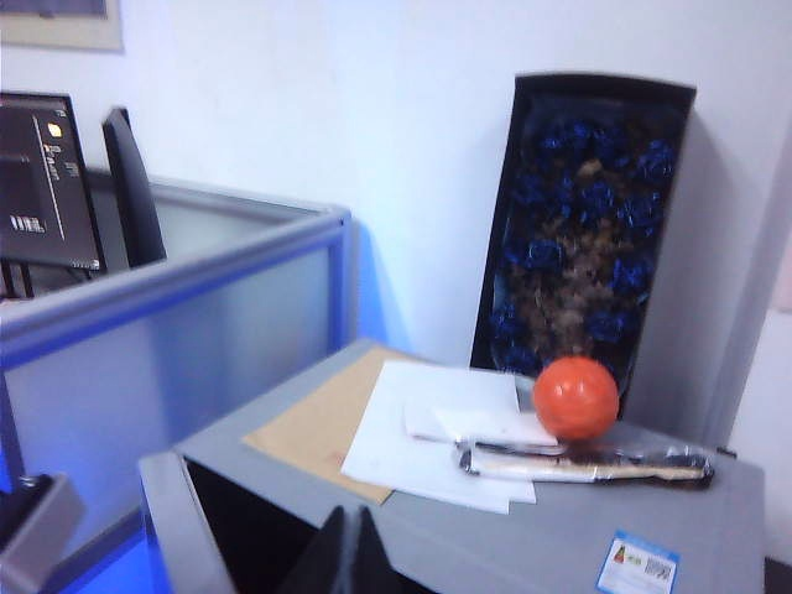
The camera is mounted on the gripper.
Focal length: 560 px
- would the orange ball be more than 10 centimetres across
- no
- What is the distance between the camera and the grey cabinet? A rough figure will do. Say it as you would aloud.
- forty-four centimetres
